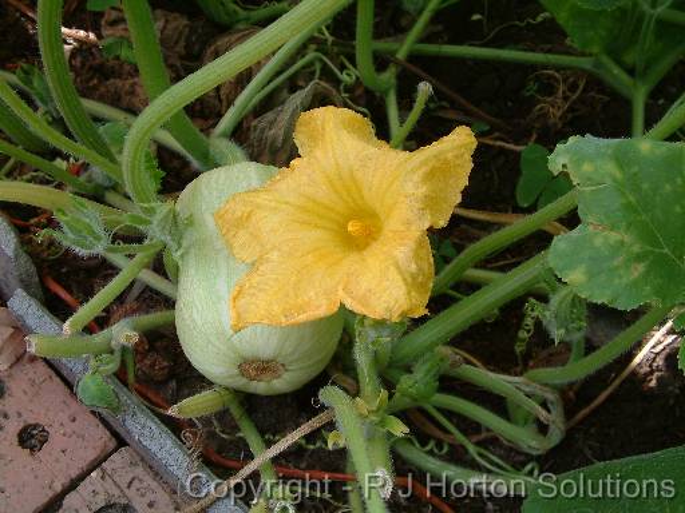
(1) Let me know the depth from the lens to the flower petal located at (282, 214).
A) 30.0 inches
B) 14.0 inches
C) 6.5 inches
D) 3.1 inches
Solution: A) 30.0 inches
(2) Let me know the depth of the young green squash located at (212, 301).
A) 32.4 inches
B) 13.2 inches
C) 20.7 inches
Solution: A) 32.4 inches
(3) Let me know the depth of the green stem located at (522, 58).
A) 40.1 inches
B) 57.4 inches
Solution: A) 40.1 inches
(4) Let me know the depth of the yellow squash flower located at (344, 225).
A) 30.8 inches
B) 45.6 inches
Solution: A) 30.8 inches
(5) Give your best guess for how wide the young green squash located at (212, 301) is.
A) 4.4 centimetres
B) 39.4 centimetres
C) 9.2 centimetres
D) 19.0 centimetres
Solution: C) 9.2 centimetres
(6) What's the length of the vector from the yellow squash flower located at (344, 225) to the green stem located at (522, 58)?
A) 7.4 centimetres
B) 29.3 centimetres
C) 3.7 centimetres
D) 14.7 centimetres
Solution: B) 29.3 centimetres
